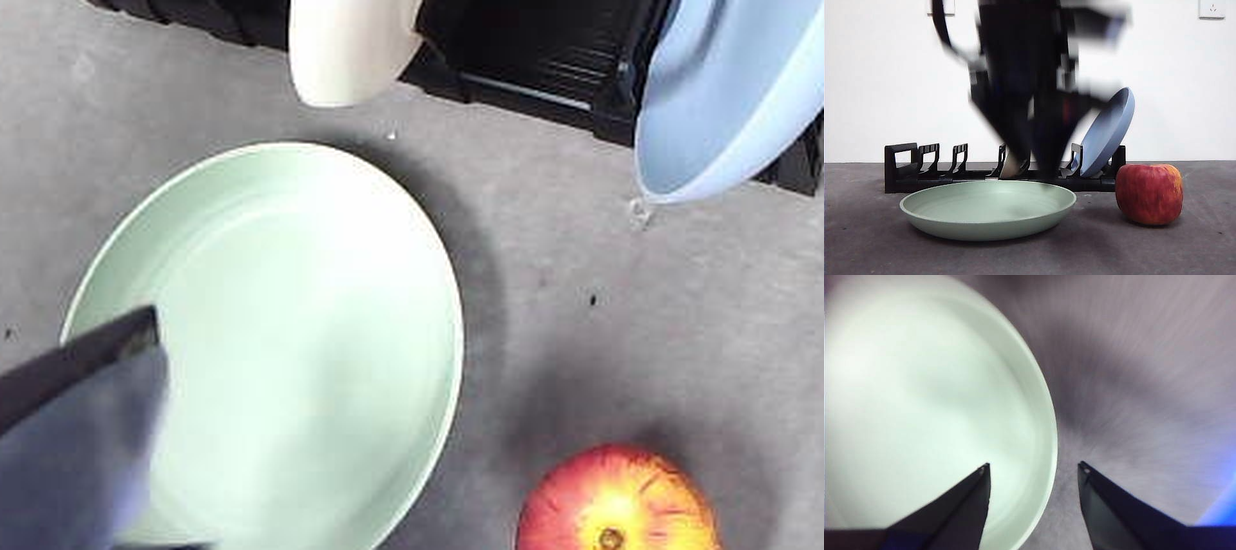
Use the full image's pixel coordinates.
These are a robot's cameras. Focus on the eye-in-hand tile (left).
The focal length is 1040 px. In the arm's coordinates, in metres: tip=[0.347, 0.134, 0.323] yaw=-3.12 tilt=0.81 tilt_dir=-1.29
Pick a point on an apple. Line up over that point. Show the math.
Apple: at (622, 546)
Spot straight below the gripper: (731, 504)
Error right in the image ≈ -0.033 m
Error up in the image ≈ -0.017 m
Image right, in the arm's axes = (cos(yaw), sin(yaw)) = (cos(-3.12), sin(-3.12)) = (-1.000, -0.022)
Image up, in the arm's axes = (-sin(yaw), cos(yaw)) = (0.022, -1.000)
Move = error right × image right + error up × image up = -0.033 × (-1.000, -0.022) + (-0.017) × (0.022, -1.000) = (0.033, 0.018) m
Goal = tip + move = (0.347, 0.134) + (0.033, 0.018) = (0.380, 0.152) m
Length of the move = √(0.033² + 0.018²) = 0.038 m
Lined up before moving (within 0.02 m)? 0.038 ≥ 0.02, so no
